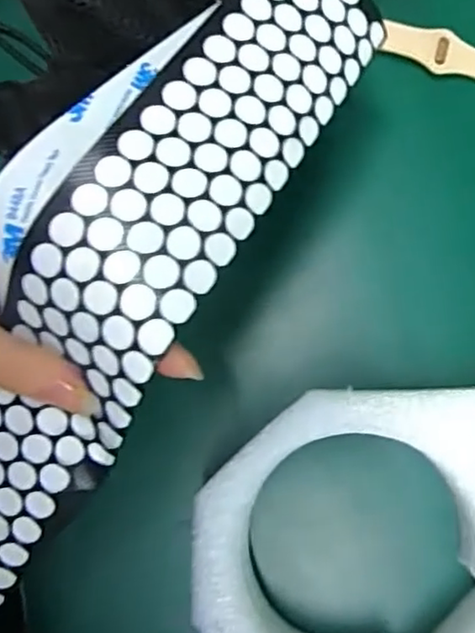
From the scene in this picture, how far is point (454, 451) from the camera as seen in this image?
0.228m

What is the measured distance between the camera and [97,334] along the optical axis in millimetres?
191

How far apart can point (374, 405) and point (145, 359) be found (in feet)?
0.301

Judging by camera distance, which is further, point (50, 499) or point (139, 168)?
point (50, 499)

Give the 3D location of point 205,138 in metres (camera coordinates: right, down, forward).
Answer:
(-0.009, -0.055, 0.194)

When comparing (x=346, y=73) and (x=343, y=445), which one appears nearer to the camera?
(x=346, y=73)

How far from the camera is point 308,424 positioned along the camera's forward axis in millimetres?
237

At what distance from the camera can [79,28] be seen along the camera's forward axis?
0.814 feet

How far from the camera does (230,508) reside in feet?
0.779

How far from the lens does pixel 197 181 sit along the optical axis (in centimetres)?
19.2

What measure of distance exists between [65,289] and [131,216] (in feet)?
0.093

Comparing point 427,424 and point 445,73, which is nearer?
point 427,424

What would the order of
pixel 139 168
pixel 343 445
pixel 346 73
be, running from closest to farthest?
pixel 139 168 < pixel 346 73 < pixel 343 445

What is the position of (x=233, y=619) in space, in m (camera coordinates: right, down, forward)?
(0.000, 0.104, 0.232)

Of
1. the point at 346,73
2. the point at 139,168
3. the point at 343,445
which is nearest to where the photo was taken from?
the point at 139,168

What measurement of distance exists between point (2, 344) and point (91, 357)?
27 millimetres

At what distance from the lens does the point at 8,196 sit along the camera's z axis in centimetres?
19.2

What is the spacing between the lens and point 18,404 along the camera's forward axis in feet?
0.712

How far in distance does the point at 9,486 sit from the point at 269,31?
0.171m

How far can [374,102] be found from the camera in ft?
0.925

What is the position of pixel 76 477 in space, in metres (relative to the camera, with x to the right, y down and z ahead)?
(-0.051, 0.051, 0.218)

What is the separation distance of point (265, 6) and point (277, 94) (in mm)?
31
